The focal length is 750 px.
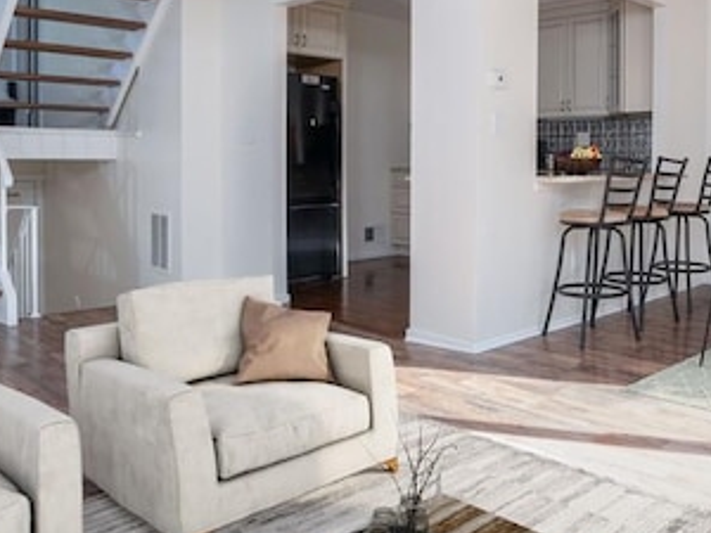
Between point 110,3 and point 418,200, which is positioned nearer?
point 418,200

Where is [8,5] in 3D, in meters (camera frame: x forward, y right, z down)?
(5.77, -2.43, -1.89)

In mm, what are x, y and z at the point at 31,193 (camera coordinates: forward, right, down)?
(8271, -3165, -784)

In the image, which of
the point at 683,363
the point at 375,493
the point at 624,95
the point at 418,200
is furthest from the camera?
the point at 624,95

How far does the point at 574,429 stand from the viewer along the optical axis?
3.16 meters

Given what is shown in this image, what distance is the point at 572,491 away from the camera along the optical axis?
2.59 m

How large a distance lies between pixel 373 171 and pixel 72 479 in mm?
6780

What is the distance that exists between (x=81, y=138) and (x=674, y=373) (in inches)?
205

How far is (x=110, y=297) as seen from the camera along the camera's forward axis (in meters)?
7.26

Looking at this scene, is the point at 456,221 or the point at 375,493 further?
the point at 456,221

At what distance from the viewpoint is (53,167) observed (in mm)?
8100

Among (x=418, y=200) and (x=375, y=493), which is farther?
(x=418, y=200)

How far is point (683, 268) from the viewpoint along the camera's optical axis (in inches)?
218

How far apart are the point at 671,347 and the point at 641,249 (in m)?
1.00

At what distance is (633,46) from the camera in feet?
20.1

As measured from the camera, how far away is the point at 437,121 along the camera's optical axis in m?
4.54

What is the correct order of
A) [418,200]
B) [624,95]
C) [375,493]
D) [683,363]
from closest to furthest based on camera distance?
1. [375,493]
2. [683,363]
3. [418,200]
4. [624,95]

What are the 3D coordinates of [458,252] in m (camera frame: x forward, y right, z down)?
(4.50, 0.63, -0.09)

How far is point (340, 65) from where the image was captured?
735cm

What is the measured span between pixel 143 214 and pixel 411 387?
362cm

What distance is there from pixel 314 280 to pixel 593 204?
2900 mm

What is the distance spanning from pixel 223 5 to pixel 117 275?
2.57m

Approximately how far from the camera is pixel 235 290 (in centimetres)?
302
